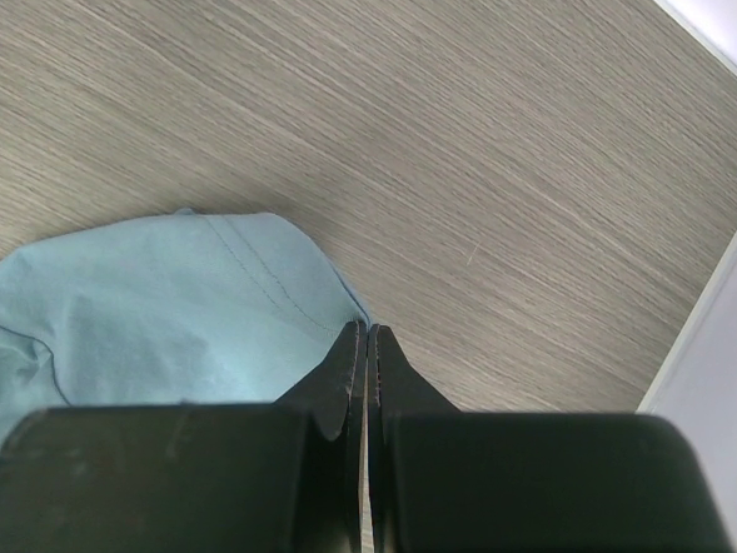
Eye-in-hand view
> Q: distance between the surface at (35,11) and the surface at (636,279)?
Just about 15.3 in.
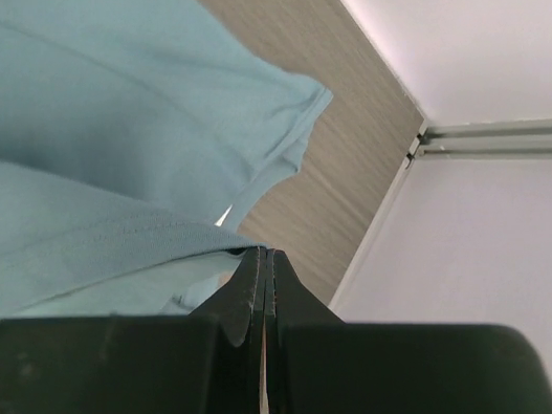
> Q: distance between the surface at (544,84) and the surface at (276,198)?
Just about 10.6 in.
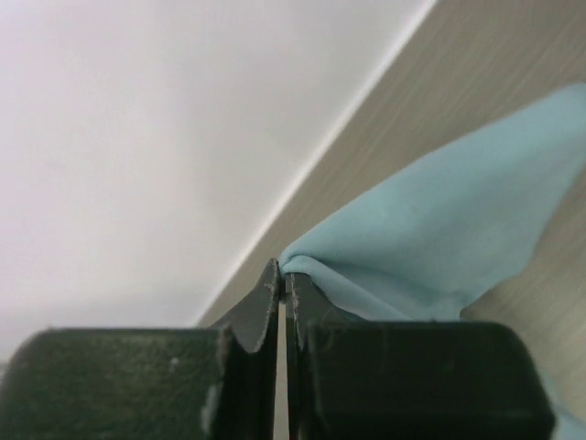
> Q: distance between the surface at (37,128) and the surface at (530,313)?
Just about 24.2 in.
